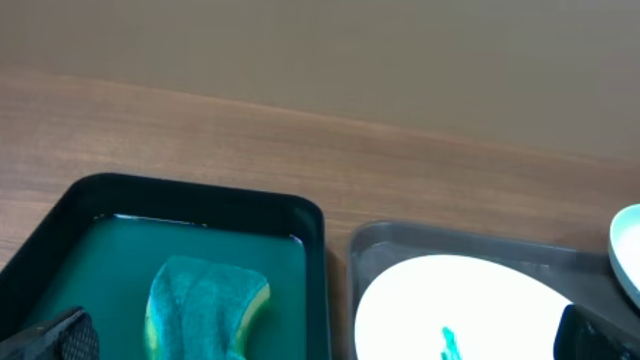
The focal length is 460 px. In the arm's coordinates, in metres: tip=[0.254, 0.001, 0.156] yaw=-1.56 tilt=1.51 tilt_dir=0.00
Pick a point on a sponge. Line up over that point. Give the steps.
Sponge: pixel (203, 346)
Where the gripper would land: below the picture
Gap right in the picture ≈ -0.043 m
Gap up in the picture ≈ 0.100 m
Picture right, in the arm's axes = (cos(yaw), sin(yaw)) = (cos(-1.56), sin(-1.56)) = (0.011, -1.000)
Picture up, in the arm's axes = (-sin(yaw), cos(yaw)) = (1.000, 0.011)
Move = gap right · picture right + gap up · picture up = -0.043 · (0.011, -1.000) + 0.100 · (1.000, 0.011) = (0.100, 0.044) m
Target = tip + move = (0.254, 0.001) + (0.100, 0.044) = (0.354, 0.045) m
Length of the move = √(0.100² + 0.044²) = 0.109 m
Lined up to begin with (within 0.02 m)? 0.109 ≥ 0.02, so no
